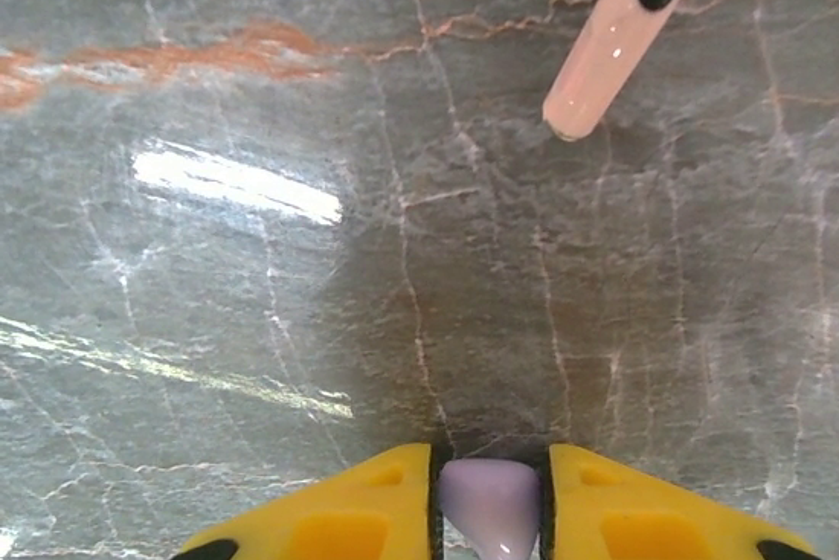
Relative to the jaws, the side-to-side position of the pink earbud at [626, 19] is 11 millimetres to the right.
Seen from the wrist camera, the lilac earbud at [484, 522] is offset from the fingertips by 2 millimetres to the left.
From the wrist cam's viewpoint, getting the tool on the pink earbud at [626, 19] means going up.
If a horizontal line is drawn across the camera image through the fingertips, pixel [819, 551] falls below it.
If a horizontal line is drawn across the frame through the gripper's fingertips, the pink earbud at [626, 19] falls above it.
